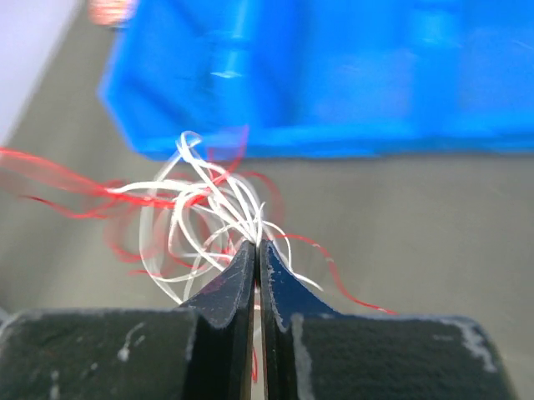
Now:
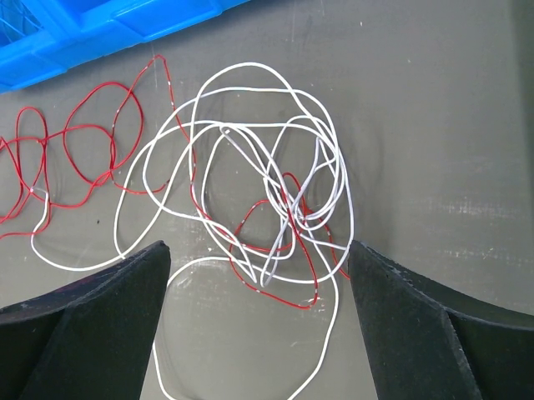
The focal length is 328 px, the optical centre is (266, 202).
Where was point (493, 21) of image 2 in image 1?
out of view
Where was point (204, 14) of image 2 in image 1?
[359, 151]
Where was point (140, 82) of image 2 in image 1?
[283, 182]
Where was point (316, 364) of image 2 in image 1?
out of view
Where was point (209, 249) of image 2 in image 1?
hidden
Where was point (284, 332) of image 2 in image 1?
out of view
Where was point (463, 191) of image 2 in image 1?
out of view
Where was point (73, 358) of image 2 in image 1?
on the gripper
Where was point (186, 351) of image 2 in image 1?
out of view
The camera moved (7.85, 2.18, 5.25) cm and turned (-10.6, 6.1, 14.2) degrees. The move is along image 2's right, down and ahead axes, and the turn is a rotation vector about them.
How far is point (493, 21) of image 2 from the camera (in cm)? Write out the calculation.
In image 1: out of view, so can't triangulate
Depth by eye: about 19.8 cm
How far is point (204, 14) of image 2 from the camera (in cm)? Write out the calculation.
In image 1: (359, 151)
Lens distortion: small
Without the rotation = (359, 151) rotated by (10.6, -6.1, -14.2) degrees = (303, 71)
Disparity in x = 303 - 204 = 99 px
Pixels from centre = 303 - 266 = 37 px
Depth = (focal length * move right - pixels from centre * move ahead) / disparity = (328 * 7.85 - 37 * 5.25) / 99 = (2574.8 - 194.25) / 99 = 2380.55 / 99 = 24.0 cm
